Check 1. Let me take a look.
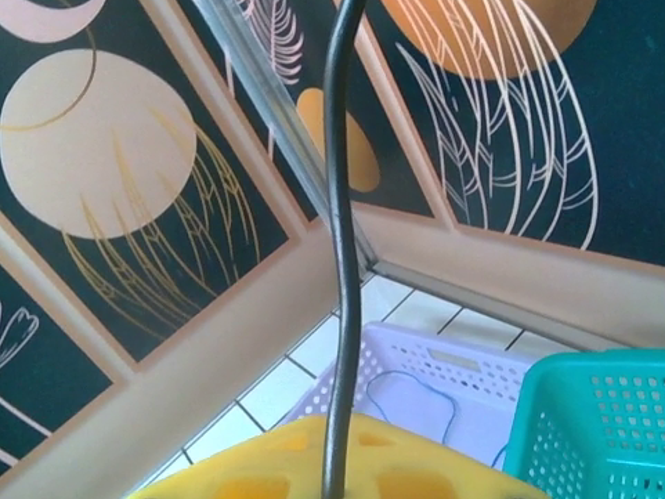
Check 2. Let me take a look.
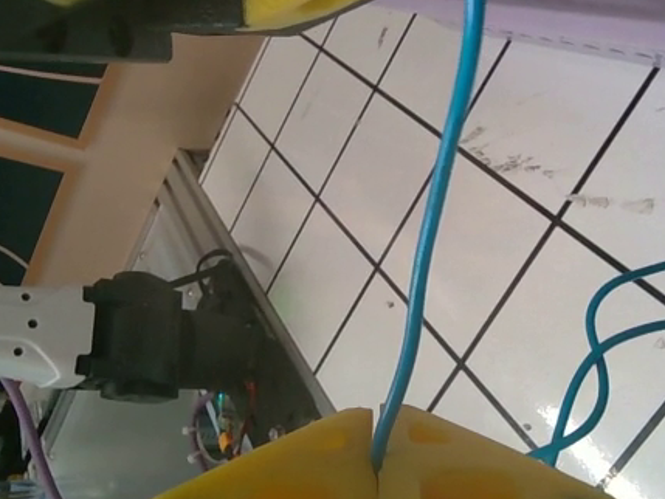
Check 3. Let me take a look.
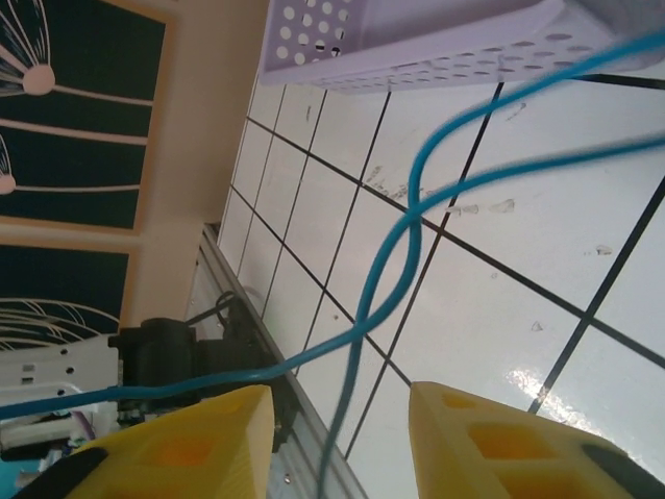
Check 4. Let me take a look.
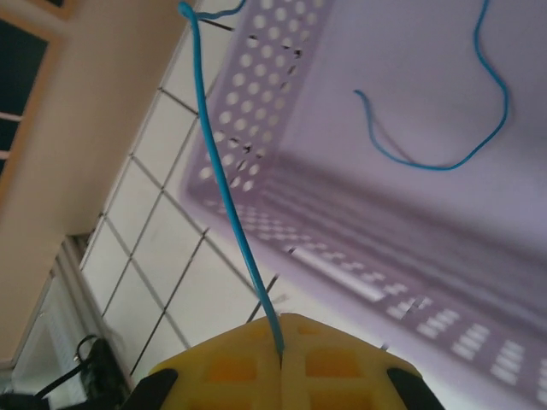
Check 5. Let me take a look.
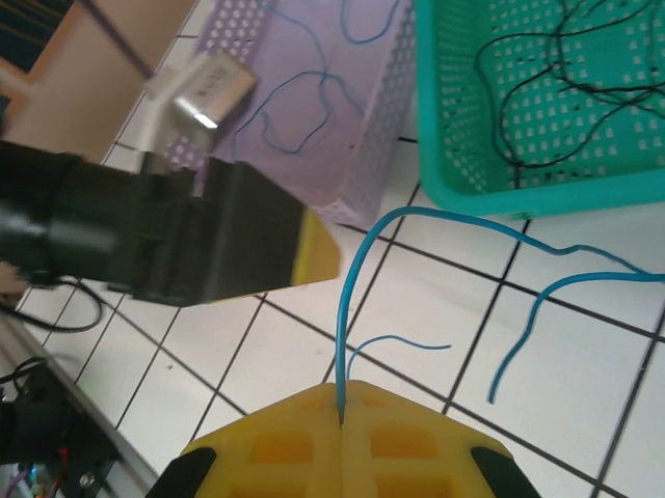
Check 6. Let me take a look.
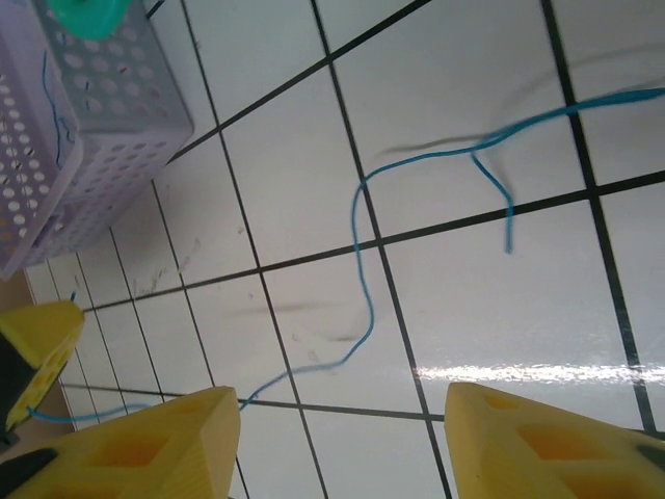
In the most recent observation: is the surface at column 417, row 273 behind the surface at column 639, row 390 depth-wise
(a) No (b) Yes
b
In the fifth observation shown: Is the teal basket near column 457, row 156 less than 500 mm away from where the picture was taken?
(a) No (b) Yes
b
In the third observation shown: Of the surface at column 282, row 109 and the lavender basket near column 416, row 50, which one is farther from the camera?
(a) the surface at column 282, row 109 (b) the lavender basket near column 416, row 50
a
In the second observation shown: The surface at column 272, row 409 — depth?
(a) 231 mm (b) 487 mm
b
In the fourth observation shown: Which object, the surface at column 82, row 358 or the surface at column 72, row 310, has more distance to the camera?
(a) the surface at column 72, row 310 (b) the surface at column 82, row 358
a
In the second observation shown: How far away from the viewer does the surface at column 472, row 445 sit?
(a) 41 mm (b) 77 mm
b
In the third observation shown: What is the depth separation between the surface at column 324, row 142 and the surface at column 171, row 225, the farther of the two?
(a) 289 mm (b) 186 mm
a
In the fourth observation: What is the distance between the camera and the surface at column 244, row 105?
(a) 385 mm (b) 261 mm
b
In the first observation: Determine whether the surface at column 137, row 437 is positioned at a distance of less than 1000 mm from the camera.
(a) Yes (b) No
a
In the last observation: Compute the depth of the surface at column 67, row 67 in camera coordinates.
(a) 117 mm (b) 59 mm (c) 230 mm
c
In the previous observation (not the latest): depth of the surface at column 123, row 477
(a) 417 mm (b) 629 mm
a
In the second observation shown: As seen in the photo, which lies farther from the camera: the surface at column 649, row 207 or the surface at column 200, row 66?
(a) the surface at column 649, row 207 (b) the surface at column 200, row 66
b
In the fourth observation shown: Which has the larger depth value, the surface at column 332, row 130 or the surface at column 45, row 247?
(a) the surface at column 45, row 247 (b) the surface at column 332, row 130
a
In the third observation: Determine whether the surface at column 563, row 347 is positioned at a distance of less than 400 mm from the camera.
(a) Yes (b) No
a
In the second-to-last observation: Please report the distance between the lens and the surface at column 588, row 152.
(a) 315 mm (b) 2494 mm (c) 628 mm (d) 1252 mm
a
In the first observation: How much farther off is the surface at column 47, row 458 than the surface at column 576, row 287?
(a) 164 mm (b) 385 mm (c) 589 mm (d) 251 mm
a
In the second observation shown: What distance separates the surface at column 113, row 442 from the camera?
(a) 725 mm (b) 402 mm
a
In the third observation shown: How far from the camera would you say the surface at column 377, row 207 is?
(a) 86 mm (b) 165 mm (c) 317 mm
c
